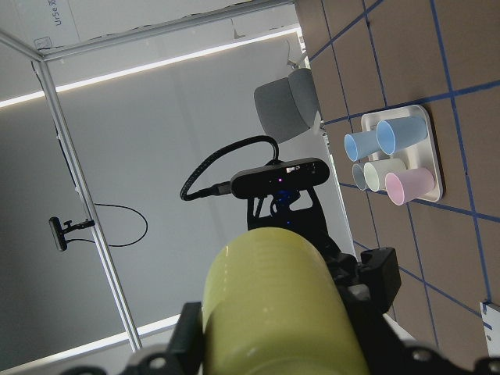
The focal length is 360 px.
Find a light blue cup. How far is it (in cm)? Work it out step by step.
Position in the image: (360, 144)
Opposite edges: (358, 133), (364, 156)
Size in the image = sqrt((364 - 358)^2 + (156 - 133)^2) = 24 px
Actual size: about 6.5 cm
Distance from the camera = focal length * actual size / size in the image = 360 * 6.5 / 24 = 97.5 cm
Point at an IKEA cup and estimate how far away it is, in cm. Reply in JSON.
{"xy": [376, 169], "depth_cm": 90.4}
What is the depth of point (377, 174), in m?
0.903
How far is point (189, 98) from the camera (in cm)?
217.3
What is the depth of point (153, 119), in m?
2.177
